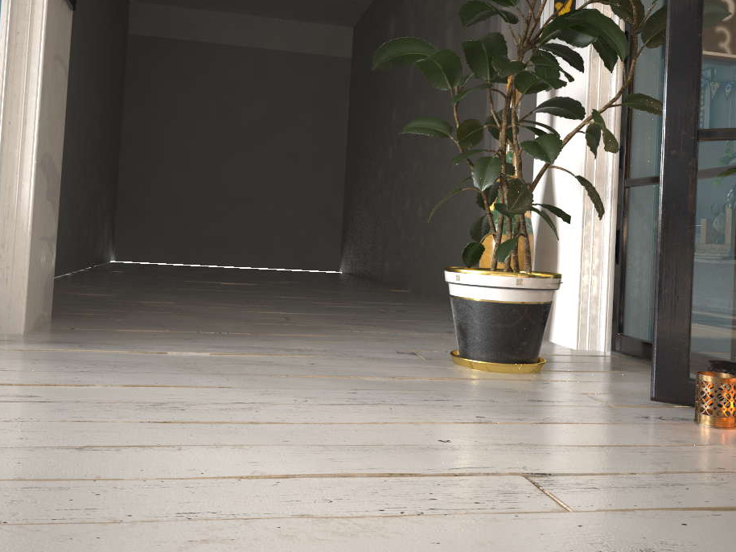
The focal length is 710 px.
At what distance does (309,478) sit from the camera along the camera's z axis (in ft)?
3.55

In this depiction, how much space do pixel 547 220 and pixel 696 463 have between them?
98 cm

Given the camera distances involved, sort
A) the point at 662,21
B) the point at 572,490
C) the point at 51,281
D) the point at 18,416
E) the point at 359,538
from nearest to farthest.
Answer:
the point at 359,538, the point at 572,490, the point at 18,416, the point at 662,21, the point at 51,281

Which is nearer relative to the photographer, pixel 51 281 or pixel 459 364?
pixel 459 364

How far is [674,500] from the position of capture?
109 centimetres

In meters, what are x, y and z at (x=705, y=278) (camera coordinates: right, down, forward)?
(0.80, 0.01, 1.72)

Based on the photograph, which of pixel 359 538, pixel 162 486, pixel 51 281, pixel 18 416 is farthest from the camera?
pixel 51 281

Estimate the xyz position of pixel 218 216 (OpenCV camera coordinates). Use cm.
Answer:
(-176, -69, 830)

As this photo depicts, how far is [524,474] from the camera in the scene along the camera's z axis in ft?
3.84

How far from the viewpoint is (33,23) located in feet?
7.33

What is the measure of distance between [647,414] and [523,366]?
0.48 metres

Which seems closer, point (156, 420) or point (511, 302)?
point (156, 420)

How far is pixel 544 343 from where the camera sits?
9.42 ft

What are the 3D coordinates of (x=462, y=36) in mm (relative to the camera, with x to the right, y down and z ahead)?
(647, -1626, 4747)

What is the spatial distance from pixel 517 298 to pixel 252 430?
1.01 m

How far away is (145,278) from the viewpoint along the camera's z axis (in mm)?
5399

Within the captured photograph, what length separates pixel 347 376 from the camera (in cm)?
192

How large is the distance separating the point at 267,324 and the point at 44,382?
1368 millimetres

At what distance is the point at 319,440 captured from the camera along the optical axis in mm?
1289

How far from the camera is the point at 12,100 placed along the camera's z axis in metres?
2.23

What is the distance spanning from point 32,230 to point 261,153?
6217 mm

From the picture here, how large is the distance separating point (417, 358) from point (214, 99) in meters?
6.64
